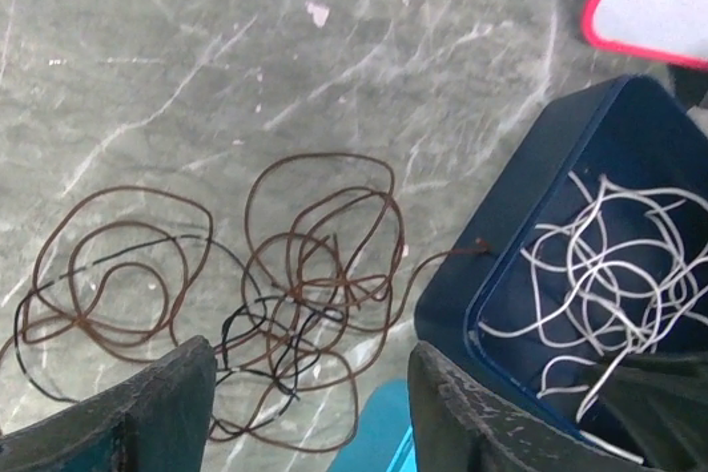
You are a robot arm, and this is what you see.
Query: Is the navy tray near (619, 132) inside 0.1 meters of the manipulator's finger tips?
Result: No.
